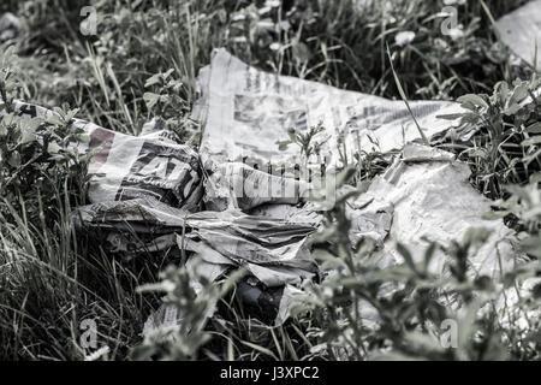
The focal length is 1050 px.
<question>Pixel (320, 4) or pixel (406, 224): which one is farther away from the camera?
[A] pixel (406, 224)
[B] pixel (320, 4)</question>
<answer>[B]</answer>
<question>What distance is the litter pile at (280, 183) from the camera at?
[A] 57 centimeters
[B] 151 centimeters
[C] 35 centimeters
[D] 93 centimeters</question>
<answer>[B]</answer>
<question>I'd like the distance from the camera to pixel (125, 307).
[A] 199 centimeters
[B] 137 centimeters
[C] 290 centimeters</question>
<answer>[B]</answer>
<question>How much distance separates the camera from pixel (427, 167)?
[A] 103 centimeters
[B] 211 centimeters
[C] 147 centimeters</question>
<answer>[C]</answer>
